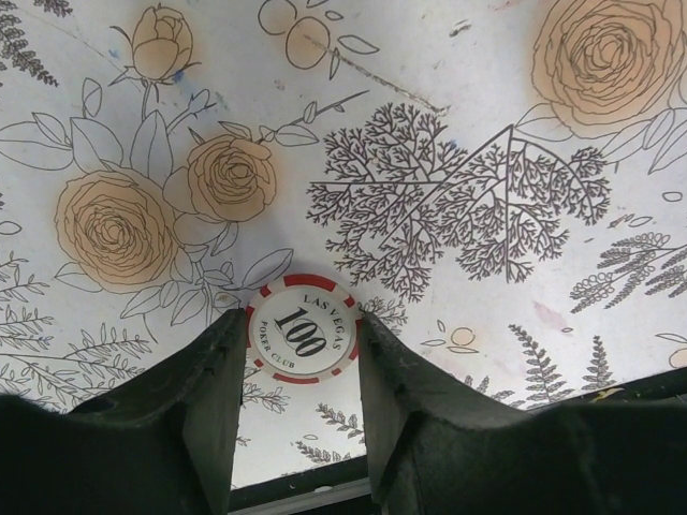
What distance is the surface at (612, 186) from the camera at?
13.8 cm
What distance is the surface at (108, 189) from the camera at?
13.4 cm
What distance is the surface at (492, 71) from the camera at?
12.5 cm
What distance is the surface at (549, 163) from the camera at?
13.5 cm
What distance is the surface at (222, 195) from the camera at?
13.6 cm
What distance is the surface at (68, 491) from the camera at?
4.1 cm
